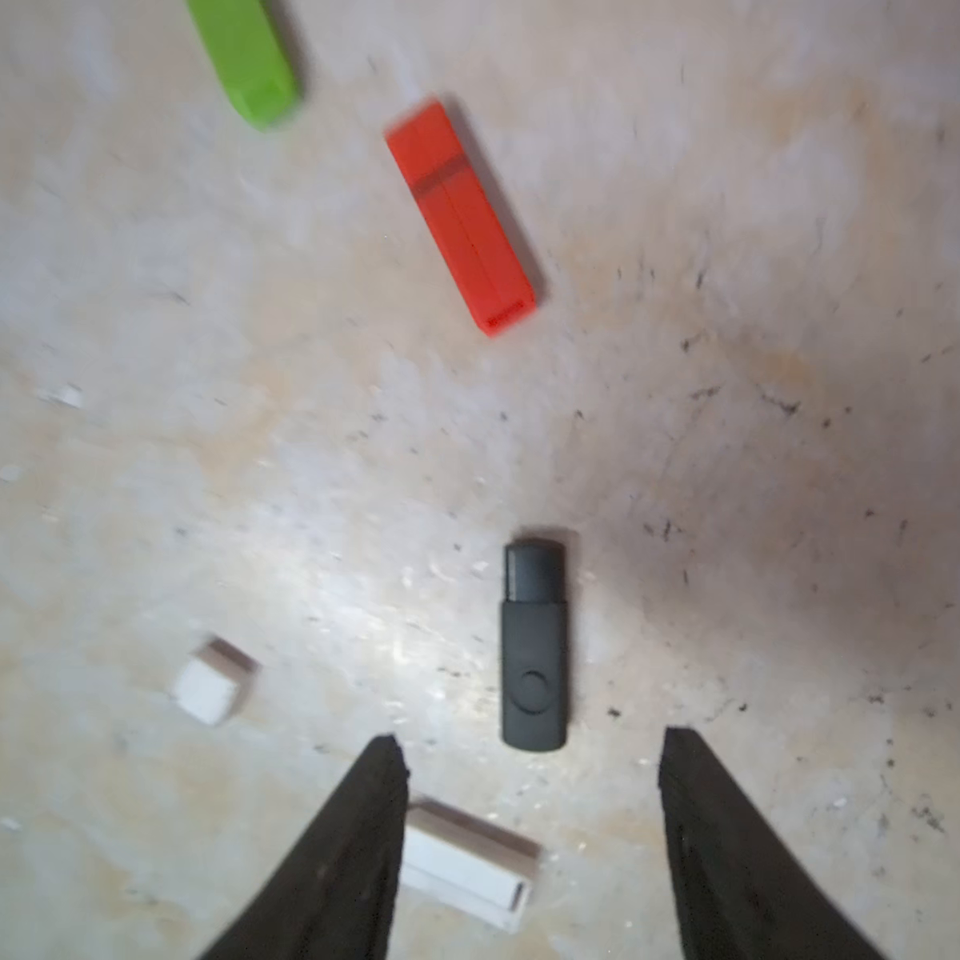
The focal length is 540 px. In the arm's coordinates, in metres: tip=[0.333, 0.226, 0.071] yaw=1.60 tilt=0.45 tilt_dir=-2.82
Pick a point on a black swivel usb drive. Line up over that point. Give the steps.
Black swivel usb drive: pixel (535, 646)
Where the gripper would land: (555, 665)
Offset right in the image ≈ -0.005 m
Offset up in the image ≈ 0.004 m
Image right, in the arm's axes = (cos(yaw), sin(yaw)) = (cos(1.60), sin(1.60)) = (-0.029, 1.000)
Image up, in the arm's axes = (-sin(yaw), cos(yaw)) = (-1.000, -0.029)
Move = offset right * image right + offset up * image up = -0.005 * (-0.029, 1.000) + 0.004 * (-1.000, -0.029) = (-0.004, -0.005) m
Target = tip + move = (0.333, 0.226) + (-0.004, -0.005) = (0.329, 0.221) m
Distance to move = sqrt((-0.004)^2 + (-0.005)^2) = 0.006 m
Lined up before moving (within 0.02 m)? 0.006 < 0.02, so yes
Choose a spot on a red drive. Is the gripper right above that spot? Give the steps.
Red drive: pixel (459, 218)
Where the gripper would land: (555, 665)
Offset right in the image ≈ -0.026 m
Offset up in the image ≈ 0.110 m
Image right, in the arm's axes = (cos(yaw), sin(yaw)) = (cos(1.60), sin(1.60)) = (-0.029, 1.000)
Image up, in the arm's axes = (-sin(yaw), cos(yaw)) = (-1.000, -0.029)
Move = offset right * image right + offset up * image up = -0.026 * (-0.029, 1.000) + 0.110 * (-1.000, -0.029) = (-0.109, -0.029) m
Target = tip + move = (0.333, 0.226) + (-0.109, -0.029) = (0.224, 0.197) m
Distance to move = sqrt((-0.109)^2 + (-0.029)^2) = 0.113 m
Lined up (within 0.02 m)? 0.113 >= 0.02, so no
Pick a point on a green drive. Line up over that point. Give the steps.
Green drive: pixel (243, 58)
Where the gripper would land: (555, 665)
Offset right in the image ≈ -0.084 m
Offset up in the image ≈ 0.151 m
Image right, in the arm's axes = (cos(yaw), sin(yaw)) = (cos(1.60), sin(1.60)) = (-0.029, 1.000)
Image up, in the arm's axes = (-sin(yaw), cos(yaw)) = (-1.000, -0.029)
Move = offset right * image right + offset up * image up = -0.084 * (-0.029, 1.000) + 0.151 * (-1.000, -0.029) = (-0.149, -0.088) m
Target = tip + move = (0.333, 0.226) + (-0.149, -0.088) = (0.184, 0.138) m
Distance to move = sqrt((-0.149)^2 + (-0.088)^2) = 0.173 m
Lined up before moving (within 0.02 m)? 0.173 >= 0.02, so no
